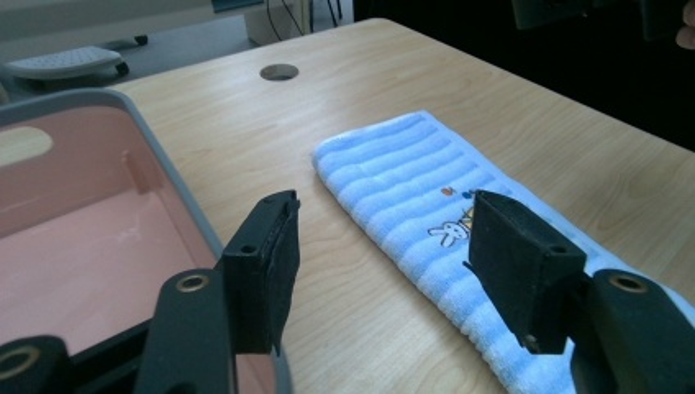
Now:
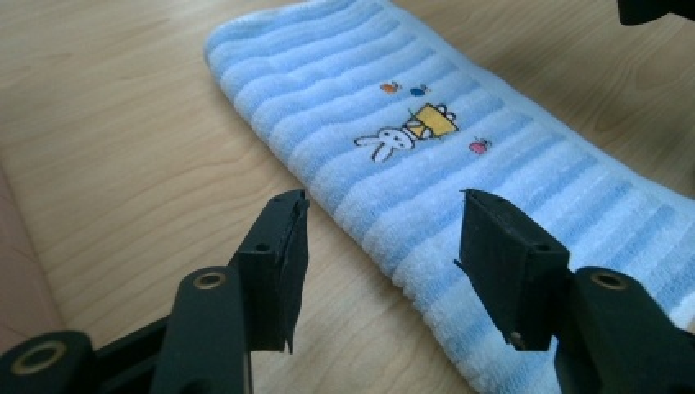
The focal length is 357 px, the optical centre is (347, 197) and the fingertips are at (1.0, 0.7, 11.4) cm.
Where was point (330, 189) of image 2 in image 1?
[415, 264]
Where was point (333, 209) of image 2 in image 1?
[417, 278]
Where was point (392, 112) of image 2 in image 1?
[451, 210]
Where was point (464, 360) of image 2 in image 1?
[513, 384]
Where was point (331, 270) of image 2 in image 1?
[415, 321]
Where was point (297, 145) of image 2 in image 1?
[389, 232]
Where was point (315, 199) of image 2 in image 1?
[402, 270]
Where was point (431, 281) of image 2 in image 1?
[489, 330]
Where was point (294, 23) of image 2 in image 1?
[375, 139]
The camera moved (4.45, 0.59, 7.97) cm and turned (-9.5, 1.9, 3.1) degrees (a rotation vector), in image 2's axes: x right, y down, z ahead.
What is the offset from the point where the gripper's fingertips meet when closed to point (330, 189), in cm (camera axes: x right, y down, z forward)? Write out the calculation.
Same point in image 1: (415, 264)
Lens distortion: small
Without the rotation = (415, 264) rotated by (9.5, -1.9, -3.1) degrees = (404, 200)
Shift in x = 404 − 330 = 74 px
Pixels from centre = 404 − 347 = 57 px
Depth = (focal length × move right − pixels from centre × move ahead) / shift = (357 × 4.45 − 57 × 7.97) / 74 = (1588.65 − 454.29) / 74 = 1134.36 / 74 = 15.3 cm
Right of the camera = (x − centre x) × depth / focal length = (330 − 347) × 15.3 / 357 = -0.7 cm
Down from the camera = (y − centre y) × depth / focal length = (189 − 197) × 15.3 / 357 = -0.3 cm
From the fingertips = (right, down, depth) − fingertips = (-0.7, -0.3, 15.3) − (1.0, 0.7, 11.4) = (-1.7, -1.0, 3.9) cm
Between the fingers? no
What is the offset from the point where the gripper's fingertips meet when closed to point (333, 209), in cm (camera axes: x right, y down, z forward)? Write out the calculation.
Same point in image 1: (417, 278)
Lens distortion: small
Without the rotation = (417, 278) rotated by (9.5, -1.9, -3.1) degrees = (406, 214)
Shift in x = 406 − 333 = 73 px
Pixels from centre = 406 − 347 = 59 px
Depth = (focal length × move right − pixels from centre × move ahead) / shift = (357 × 4.45 − 59 × 7.97) / 73 = (1588.65 − 470.23) / 73 = 1118.42 / 73 = 15.3 cm
Right of the camera = (x − centre x) × depth / focal length = (333 − 347) × 15.3 / 357 = -0.6 cm
Down from the camera = (y − centre y) × depth / focal length = (209 − 197) × 15.3 / 357 = 0.5 cm
From the fingertips = (right, down, depth) − fingertips = (-0.6, 0.5, 15.3) − (1.0, 0.7, 11.4) = (-1.6, -0.2, 3.9) cm
Between the fingers? no
